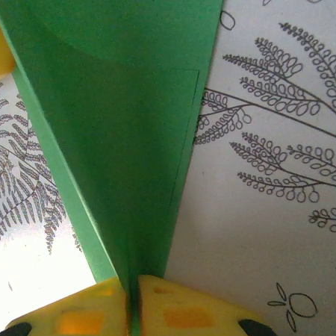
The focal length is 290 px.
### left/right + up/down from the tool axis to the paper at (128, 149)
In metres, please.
left 0.002; up 0.043

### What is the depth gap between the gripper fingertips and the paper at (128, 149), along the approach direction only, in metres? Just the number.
0.013

